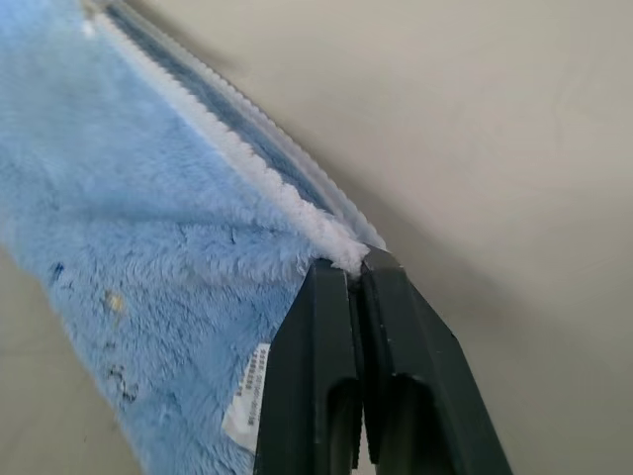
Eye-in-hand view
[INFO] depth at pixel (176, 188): 0.117 m
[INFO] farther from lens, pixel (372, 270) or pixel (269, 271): Pixel (269, 271)
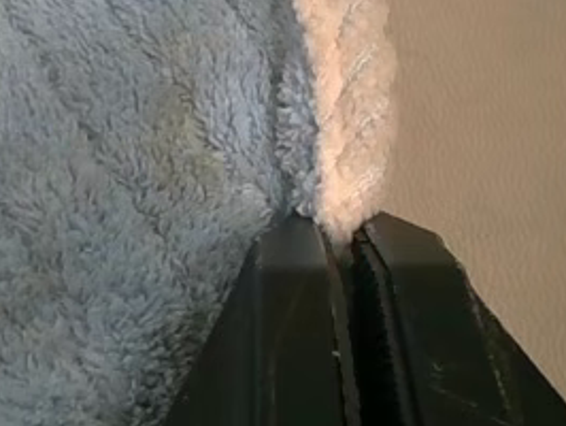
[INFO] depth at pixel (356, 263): 0.086 m
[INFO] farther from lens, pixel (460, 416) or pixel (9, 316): Pixel (9, 316)
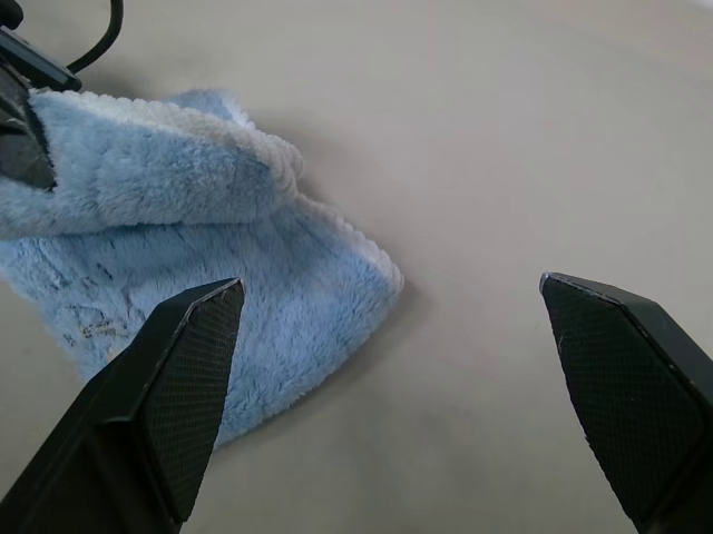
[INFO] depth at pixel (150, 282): 0.161 m
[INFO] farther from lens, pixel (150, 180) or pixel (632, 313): Pixel (150, 180)
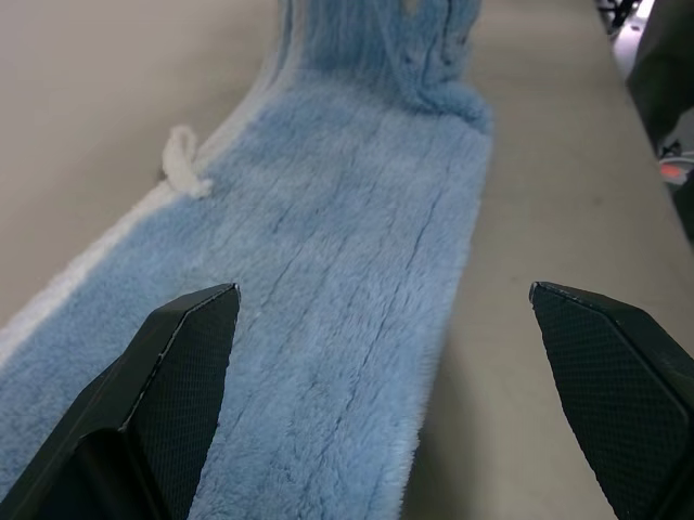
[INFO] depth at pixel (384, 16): 0.177 m
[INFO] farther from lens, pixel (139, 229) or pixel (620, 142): Pixel (620, 142)
